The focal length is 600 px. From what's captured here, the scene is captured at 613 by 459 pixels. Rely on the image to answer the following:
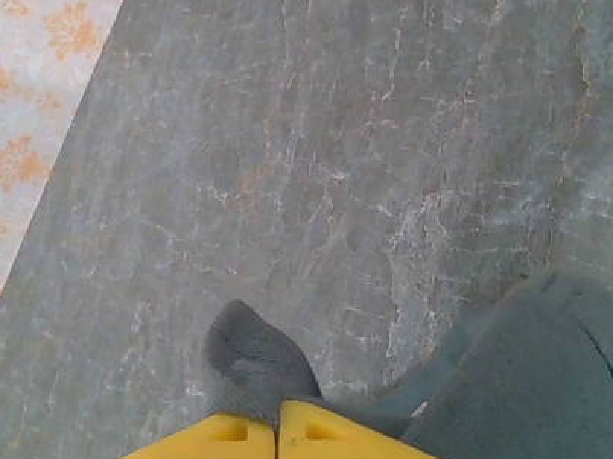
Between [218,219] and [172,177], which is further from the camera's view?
[172,177]

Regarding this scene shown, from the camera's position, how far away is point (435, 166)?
13.65 inches

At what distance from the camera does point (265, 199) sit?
0.42 m

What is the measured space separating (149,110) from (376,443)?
48.2 cm

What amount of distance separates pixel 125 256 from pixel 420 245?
0.892 ft

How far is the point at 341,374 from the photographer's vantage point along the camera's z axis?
361 millimetres

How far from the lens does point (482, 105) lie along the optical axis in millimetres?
335

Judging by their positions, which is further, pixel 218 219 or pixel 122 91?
pixel 122 91

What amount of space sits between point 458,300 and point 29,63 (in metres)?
0.45

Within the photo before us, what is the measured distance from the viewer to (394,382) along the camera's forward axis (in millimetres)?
341

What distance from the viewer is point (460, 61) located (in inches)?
13.70

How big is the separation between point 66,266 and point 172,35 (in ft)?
0.78

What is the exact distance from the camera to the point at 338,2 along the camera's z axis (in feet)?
1.34

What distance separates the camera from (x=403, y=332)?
34.2 centimetres

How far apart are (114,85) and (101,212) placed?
12.3 cm

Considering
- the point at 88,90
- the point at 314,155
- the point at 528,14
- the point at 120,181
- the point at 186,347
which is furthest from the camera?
the point at 88,90

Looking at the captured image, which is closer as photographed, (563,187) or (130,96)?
(563,187)

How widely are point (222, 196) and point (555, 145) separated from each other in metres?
0.24

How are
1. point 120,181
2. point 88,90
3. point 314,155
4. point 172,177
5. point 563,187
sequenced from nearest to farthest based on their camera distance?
point 563,187, point 314,155, point 172,177, point 120,181, point 88,90

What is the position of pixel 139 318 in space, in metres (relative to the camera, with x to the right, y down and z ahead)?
(-0.136, 0.072, 0.479)

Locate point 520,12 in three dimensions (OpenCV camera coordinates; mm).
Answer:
(119, -121, 331)

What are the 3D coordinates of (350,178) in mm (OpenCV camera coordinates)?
(28, -33, 380)

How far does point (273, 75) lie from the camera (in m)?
0.43
